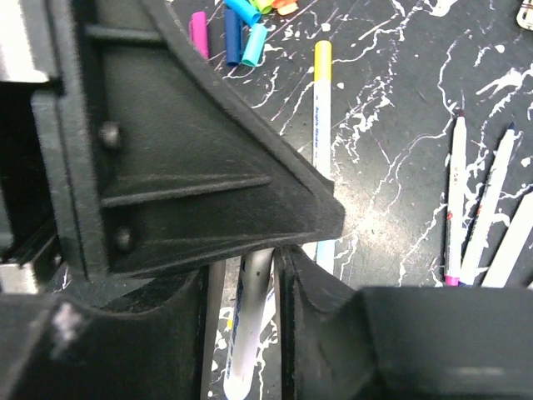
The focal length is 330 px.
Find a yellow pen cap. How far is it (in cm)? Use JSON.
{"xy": [322, 47], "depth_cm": 25.2}
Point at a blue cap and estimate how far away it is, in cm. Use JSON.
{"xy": [258, 33], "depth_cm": 25.4}
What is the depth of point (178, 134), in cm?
8.7
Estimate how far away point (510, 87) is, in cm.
25.2
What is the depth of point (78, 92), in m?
0.068
